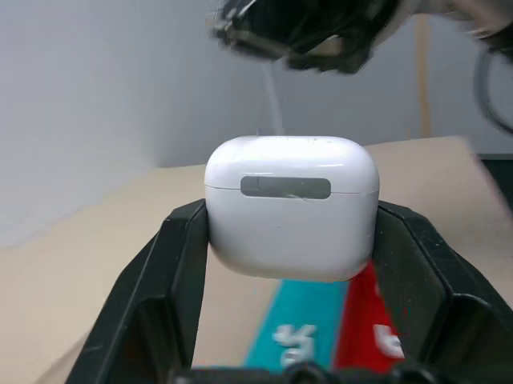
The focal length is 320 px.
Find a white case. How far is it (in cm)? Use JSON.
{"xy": [292, 200], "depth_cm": 8.7}
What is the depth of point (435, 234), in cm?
7.1
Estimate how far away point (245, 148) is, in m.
0.091
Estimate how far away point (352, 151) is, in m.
0.086
